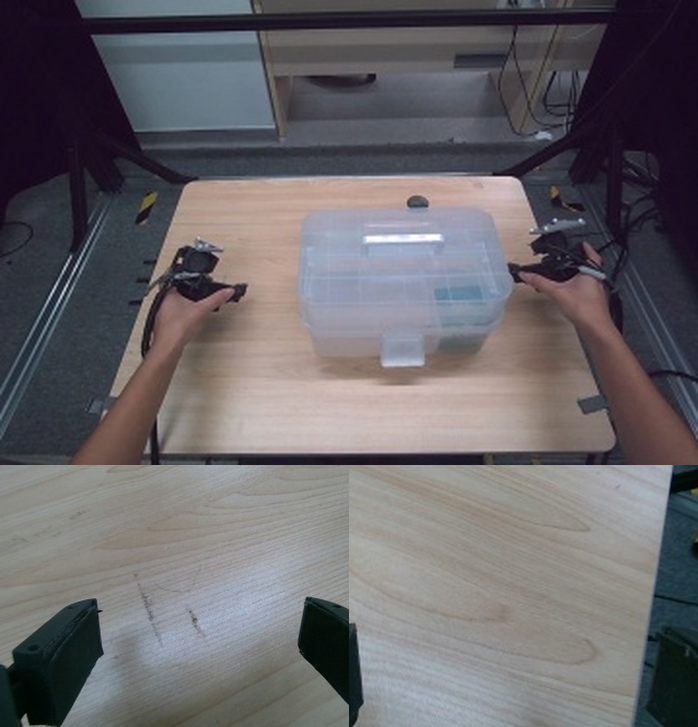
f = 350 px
| camera-to-point (x=484, y=616) distance | 6 inches |
| point (x=516, y=556) camera distance | 7 inches |
| range offset point (x=697, y=522) behind point (x=443, y=524) | 38 inches |
| point (x=430, y=600) depth from viewpoint | 6 inches |
| distance camera to point (x=540, y=677) | 6 inches |
| point (x=525, y=480) depth (from camera) | 8 inches |
